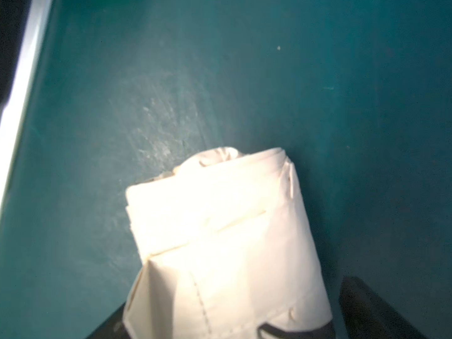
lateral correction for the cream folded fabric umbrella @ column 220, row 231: Left by 1 centimeter
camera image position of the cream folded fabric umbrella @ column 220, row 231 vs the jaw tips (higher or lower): Higher
